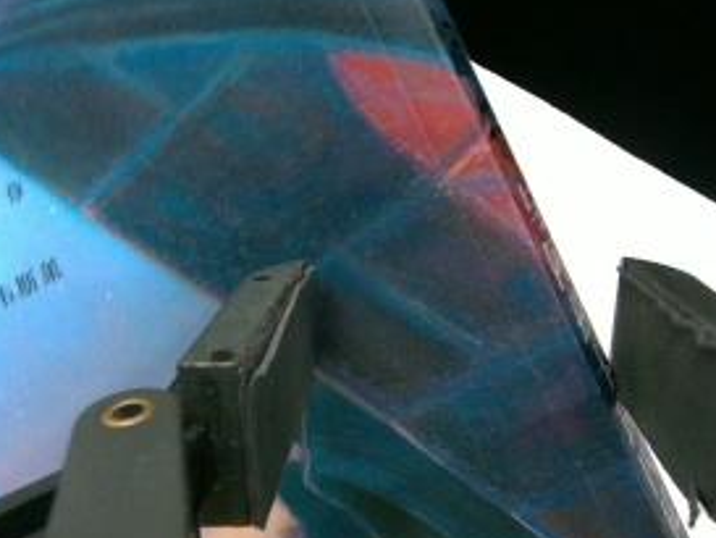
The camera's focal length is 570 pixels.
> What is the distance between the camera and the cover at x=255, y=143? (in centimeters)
9.2 cm
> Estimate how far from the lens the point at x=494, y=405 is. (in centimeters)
8.6 cm
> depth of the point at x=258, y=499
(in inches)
3.3 in
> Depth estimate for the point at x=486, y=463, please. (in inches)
3.5 in
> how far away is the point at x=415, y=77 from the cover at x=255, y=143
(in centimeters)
2.8 cm
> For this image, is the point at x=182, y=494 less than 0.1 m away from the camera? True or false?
true
